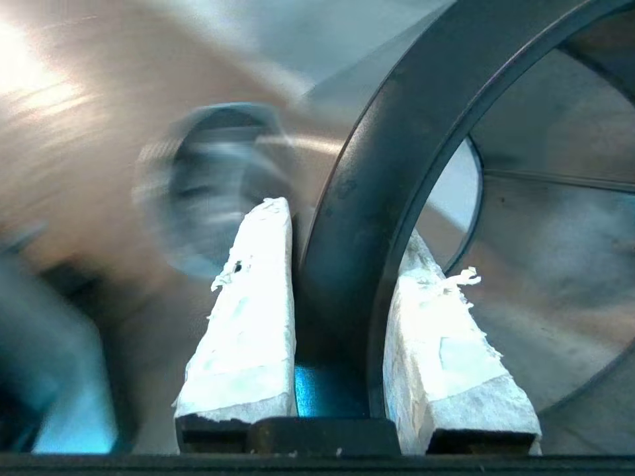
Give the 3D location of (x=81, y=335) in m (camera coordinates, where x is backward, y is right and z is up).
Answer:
(-0.539, -0.309, -0.128)

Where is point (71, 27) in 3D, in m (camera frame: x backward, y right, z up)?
(-0.764, -0.454, 0.389)

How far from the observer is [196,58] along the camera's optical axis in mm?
783

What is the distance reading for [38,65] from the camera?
2.476ft

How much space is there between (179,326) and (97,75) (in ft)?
1.59

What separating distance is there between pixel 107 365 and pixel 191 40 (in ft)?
2.01

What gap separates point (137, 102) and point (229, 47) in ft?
0.65

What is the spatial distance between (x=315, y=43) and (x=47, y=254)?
2.050ft

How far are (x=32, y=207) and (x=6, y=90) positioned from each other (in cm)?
22.1

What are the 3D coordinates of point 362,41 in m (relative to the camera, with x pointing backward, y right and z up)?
(-0.815, 0.083, 0.372)

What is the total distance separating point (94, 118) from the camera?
0.76 m

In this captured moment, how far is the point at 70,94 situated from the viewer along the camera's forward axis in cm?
75.8

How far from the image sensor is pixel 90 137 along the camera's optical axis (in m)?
0.76

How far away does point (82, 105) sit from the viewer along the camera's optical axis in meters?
0.76

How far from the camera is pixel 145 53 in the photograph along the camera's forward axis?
30.50 inches

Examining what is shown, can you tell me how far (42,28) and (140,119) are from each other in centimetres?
24.9

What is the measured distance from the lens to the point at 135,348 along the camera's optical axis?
747 mm

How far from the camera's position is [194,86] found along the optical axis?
78.0cm
